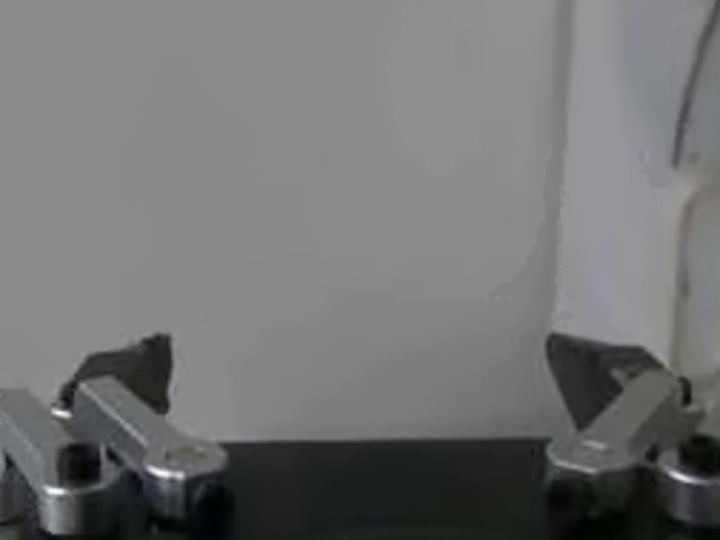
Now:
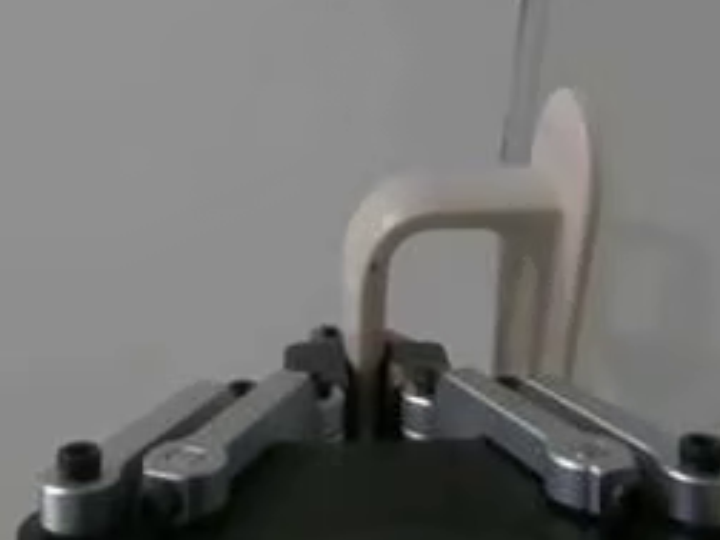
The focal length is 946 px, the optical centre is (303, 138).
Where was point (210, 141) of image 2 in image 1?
out of view
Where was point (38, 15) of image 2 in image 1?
out of view
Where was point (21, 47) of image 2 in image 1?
out of view
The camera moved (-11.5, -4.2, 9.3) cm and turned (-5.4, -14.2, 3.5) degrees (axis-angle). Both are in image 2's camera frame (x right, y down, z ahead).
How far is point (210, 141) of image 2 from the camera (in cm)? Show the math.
Same point in image 1: out of view, so can't triangulate
Depth by eye ≈ 64.0 cm
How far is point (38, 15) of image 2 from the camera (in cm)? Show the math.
Same point in image 1: out of view, so can't triangulate
Depth by eye ≈ 62.5 cm
